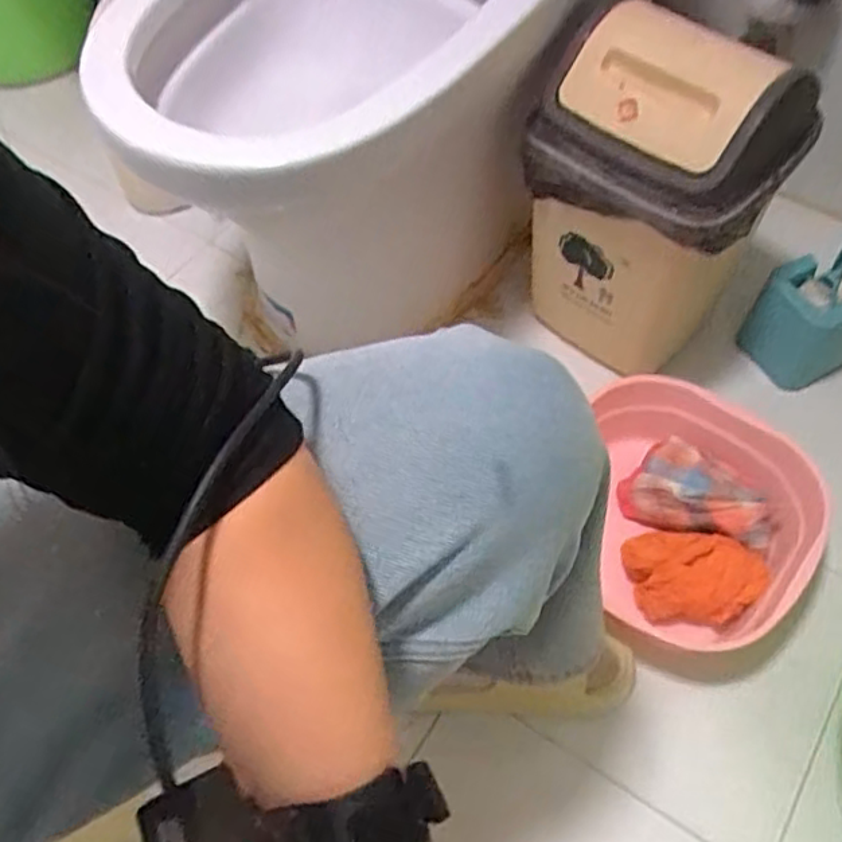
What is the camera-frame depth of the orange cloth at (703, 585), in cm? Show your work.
Edge pixels: (622, 567), (769, 577)
Real size across the view ≈ 14.7 cm
Size in the image = √((769 − 622)² + (577 − 567)²) = 147 px
Focal length ≈ 790 px
Depth = focal length × real size / size in the image = 790 × 14.7 / 147 = 79.0 cm
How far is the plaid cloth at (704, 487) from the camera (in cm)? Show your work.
Edge pixels: (616, 487), (773, 520)
Real size across the view ≈ 16.3 cm
Size in the image = √((773 − 616)² + (520 − 487)²) = 160 px
Depth = focal length × real size / size in the image = 790 × 16.3 / 160 = 80.5 cm
